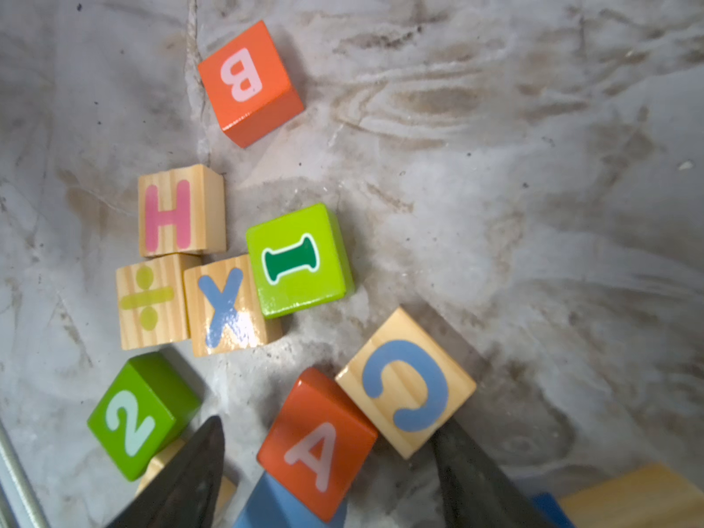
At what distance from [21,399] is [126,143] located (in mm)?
124

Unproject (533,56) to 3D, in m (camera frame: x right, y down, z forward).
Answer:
(0.060, -0.064, 0.103)

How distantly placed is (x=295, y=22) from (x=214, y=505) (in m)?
0.162

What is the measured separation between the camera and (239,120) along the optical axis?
10.3 centimetres

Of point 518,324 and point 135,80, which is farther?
point 135,80

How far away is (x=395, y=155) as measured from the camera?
108 millimetres

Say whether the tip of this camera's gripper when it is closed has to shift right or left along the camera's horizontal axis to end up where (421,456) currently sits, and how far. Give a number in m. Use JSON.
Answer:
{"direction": "right", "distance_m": 0.030}

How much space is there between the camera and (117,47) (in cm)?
13.2

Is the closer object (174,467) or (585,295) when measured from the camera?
(174,467)

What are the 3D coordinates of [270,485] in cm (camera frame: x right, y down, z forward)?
(-2.7, 6.7, 9.5)

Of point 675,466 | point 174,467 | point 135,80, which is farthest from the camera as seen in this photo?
point 135,80

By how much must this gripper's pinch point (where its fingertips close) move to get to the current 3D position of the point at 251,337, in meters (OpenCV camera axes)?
(-0.027, -0.027, 0.002)

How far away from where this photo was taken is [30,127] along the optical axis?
0.454 ft

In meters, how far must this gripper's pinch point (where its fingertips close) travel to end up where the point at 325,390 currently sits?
0.012

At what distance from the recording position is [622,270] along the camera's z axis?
9.5 centimetres

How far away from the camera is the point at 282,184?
0.114 m

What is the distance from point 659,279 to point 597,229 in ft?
0.068

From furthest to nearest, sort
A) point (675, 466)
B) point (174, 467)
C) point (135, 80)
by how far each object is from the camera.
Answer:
point (135, 80) → point (675, 466) → point (174, 467)

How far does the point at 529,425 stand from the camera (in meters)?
0.096

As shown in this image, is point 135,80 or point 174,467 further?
point 135,80

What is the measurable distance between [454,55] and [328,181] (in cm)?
6.0

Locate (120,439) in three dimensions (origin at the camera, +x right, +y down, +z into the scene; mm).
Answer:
(-85, 60, 102)

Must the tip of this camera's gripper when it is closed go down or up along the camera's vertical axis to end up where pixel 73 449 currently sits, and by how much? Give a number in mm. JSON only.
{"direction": "down", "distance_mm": 27}

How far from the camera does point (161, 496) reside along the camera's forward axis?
61 mm

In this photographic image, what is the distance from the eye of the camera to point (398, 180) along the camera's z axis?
107 mm

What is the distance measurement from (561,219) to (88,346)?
193 millimetres

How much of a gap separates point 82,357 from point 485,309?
16.9 centimetres
